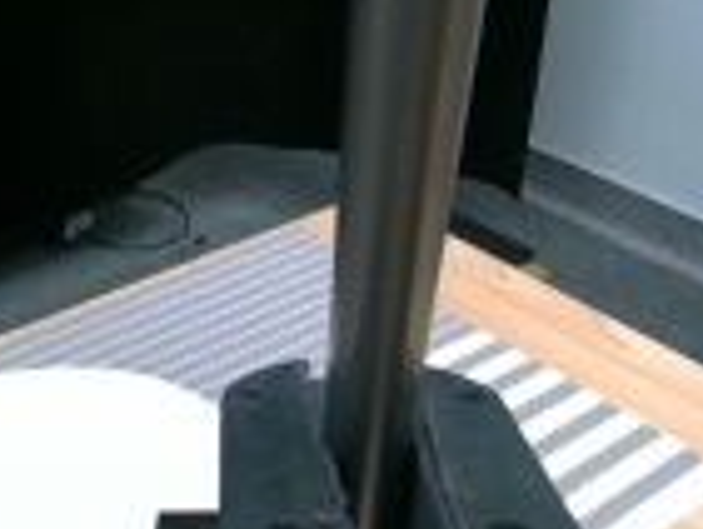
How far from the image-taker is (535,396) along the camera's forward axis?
0.519 metres

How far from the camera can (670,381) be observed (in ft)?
1.741

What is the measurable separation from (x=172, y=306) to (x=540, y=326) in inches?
7.73

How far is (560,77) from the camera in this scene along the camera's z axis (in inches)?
74.86

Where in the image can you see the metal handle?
(411, 112)

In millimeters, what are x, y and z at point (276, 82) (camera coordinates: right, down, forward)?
(-121, -282, 1742)

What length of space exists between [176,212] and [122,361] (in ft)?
4.583

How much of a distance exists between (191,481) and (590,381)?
202mm

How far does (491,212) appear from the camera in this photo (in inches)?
77.53

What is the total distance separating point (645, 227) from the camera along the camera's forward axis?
1850mm

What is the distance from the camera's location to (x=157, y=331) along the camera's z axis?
1.855 feet

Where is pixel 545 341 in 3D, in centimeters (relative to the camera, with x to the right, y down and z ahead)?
(9.7, 4.0, 55.8)

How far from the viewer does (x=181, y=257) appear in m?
1.788

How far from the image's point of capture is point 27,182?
1585 mm
